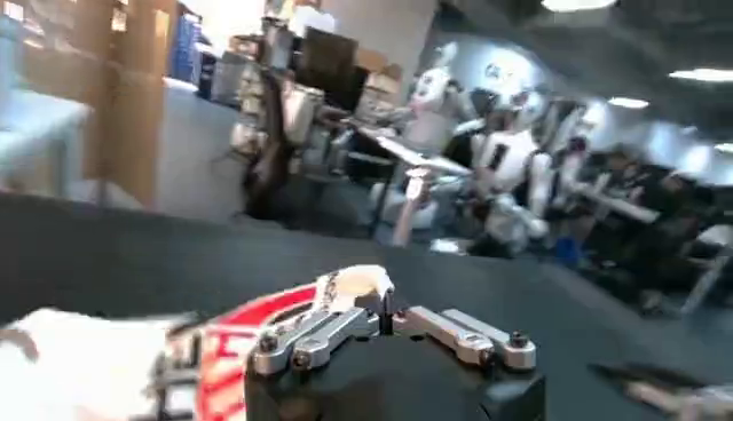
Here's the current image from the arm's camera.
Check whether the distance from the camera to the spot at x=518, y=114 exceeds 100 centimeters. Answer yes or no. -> Yes
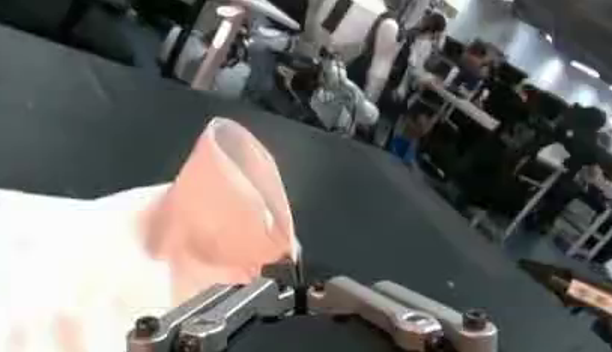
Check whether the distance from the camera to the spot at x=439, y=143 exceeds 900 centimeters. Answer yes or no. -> No
